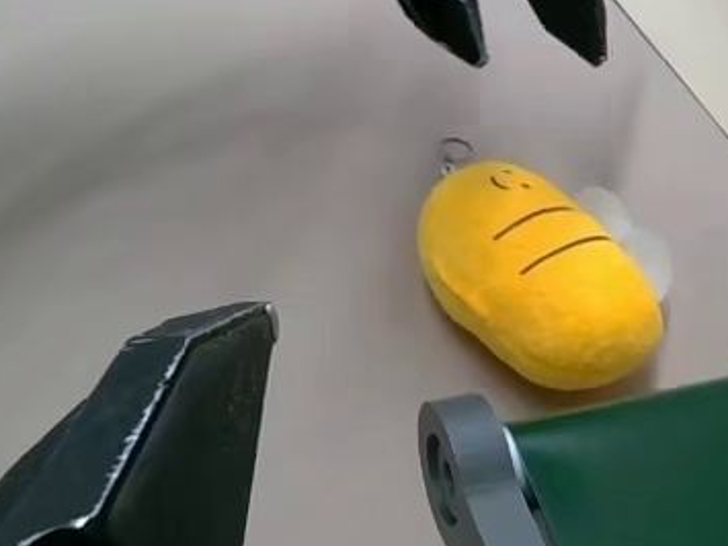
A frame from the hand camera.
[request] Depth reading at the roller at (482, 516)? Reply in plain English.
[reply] In camera coordinates, the roller at (482, 516) has a depth of 176 millimetres.
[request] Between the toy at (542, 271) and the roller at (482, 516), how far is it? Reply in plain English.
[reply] From the roller at (482, 516) to the toy at (542, 271) it is 105 millimetres.
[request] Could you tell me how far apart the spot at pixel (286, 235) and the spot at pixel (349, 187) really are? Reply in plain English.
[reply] The spot at pixel (349, 187) lies at a distance from the spot at pixel (286, 235) of about 39 millimetres.
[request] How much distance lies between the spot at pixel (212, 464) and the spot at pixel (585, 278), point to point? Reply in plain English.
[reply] Taking depth into account, the spot at pixel (212, 464) and the spot at pixel (585, 278) are 199 millimetres apart.
